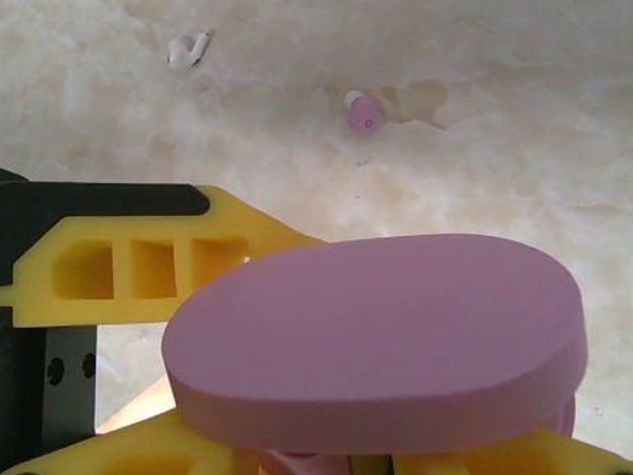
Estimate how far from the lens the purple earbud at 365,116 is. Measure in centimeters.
32.0 cm
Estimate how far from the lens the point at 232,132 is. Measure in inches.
14.5 in
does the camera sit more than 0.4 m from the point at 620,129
no
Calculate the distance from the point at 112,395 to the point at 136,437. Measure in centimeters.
35.1 cm
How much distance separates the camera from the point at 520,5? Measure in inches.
11.7 in
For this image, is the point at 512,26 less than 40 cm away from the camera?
yes
